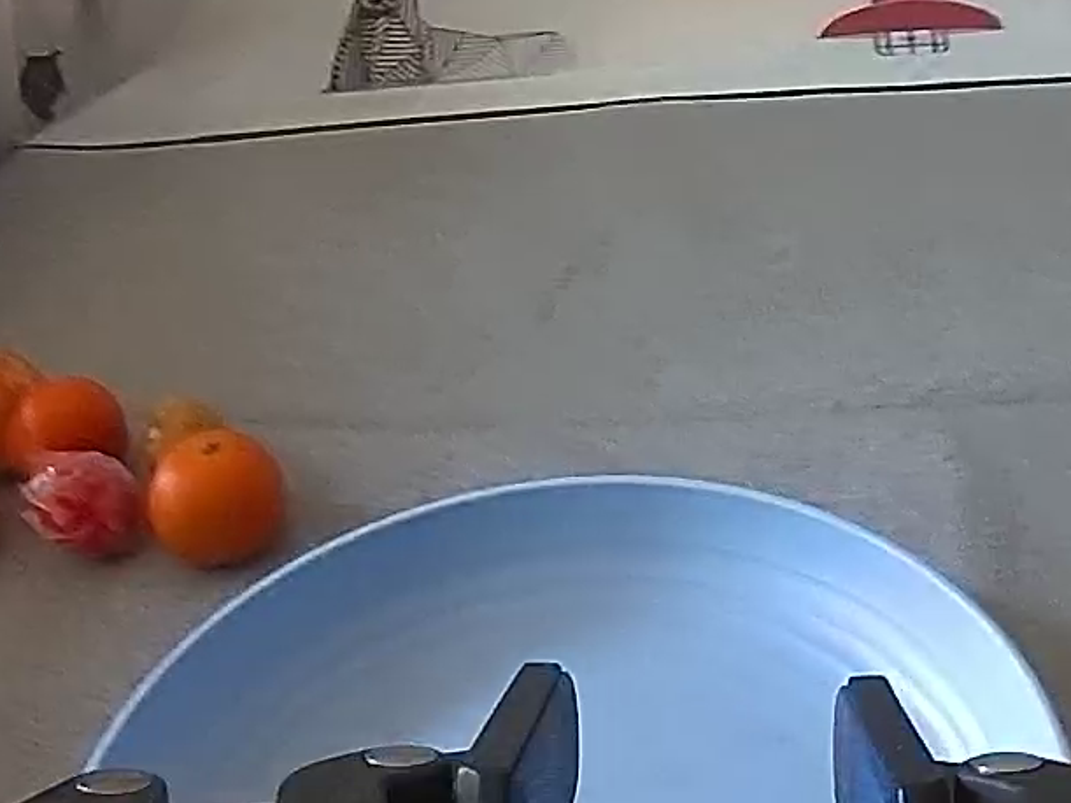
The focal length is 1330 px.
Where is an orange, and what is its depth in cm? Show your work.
Location: (216, 479)
Edge pixels: (203, 432), (227, 564)
Span in the image = √((227 - 203)² + (564 - 432)²) = 134 px
Physical span ≈ 3.6 cm
Depth = focal length × physical span / span in the image = 1330 × 3.6 / 134 = 35.7 cm
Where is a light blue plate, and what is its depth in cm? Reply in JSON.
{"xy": [703, 614], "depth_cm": 30.0}
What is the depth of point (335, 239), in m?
0.48
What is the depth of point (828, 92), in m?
0.53
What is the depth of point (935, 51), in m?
0.55
